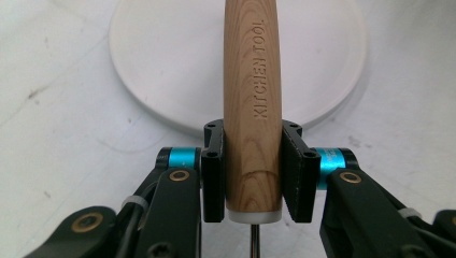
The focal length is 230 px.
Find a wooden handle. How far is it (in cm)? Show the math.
Position in the image: (252, 103)
Edge pixels: (224, 106), (280, 106)
Size in the image = 280 - 224 = 56 px
Actual size ≈ 2.0 cm
Depth = focal length · actual size / size in the image = 230 · 2.0 / 56 = 8.2 cm
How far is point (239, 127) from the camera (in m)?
0.078
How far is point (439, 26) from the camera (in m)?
0.208
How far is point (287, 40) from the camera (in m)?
0.181
